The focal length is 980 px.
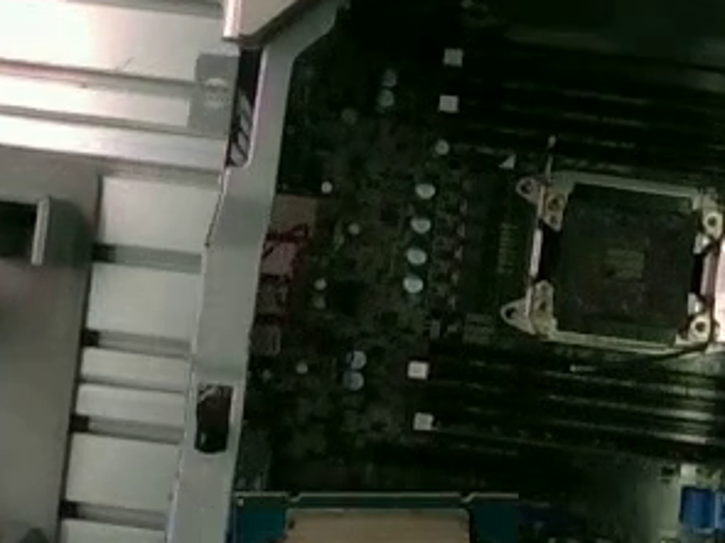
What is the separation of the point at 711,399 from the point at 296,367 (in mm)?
182

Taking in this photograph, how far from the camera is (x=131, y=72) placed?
1.476ft

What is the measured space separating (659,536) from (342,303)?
173 mm

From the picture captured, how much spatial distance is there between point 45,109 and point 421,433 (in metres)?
0.228

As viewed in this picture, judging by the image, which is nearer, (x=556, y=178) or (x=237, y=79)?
(x=237, y=79)

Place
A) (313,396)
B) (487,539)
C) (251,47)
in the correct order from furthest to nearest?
(313,396) → (251,47) → (487,539)

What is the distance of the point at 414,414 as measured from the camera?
42.9cm

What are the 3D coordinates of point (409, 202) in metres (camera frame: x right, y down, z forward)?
(0.020, -0.030, 0.431)

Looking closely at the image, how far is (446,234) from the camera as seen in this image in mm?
431

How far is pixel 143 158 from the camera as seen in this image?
1.475 feet

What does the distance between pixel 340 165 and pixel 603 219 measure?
0.386ft

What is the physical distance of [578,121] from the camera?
0.433 meters

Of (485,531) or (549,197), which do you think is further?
(549,197)

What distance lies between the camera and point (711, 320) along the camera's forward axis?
43.1 cm

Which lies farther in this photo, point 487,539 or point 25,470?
point 25,470

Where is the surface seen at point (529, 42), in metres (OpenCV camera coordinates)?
(0.074, -0.101, 0.432)

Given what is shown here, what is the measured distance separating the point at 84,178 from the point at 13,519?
0.159m

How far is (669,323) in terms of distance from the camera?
43.4 cm

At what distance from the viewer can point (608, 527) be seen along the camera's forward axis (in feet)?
1.427

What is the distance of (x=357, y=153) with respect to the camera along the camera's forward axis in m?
0.431

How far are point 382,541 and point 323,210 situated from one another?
0.941 ft

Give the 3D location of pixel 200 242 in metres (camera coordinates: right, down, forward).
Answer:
(-0.075, -0.014, 0.450)

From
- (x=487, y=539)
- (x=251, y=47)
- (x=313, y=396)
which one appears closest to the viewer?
(x=487, y=539)
